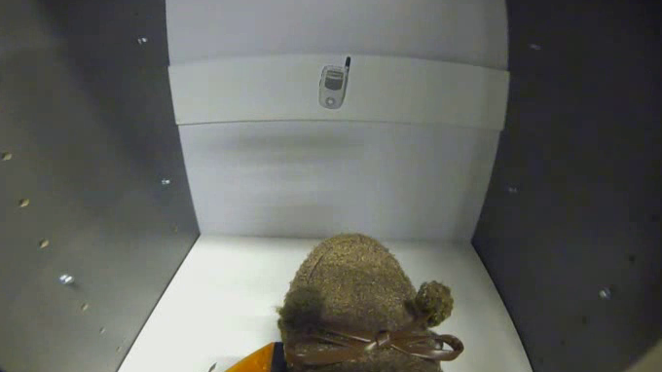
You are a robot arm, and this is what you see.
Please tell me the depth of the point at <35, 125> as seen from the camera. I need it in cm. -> 11.8 cm
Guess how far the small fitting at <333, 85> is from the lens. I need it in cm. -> 28.9 cm
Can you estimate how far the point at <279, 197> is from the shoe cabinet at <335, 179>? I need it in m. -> 0.066 m
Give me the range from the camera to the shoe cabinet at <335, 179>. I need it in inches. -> 13.2 in
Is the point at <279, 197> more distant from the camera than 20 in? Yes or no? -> no
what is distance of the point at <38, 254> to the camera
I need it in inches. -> 4.7 in
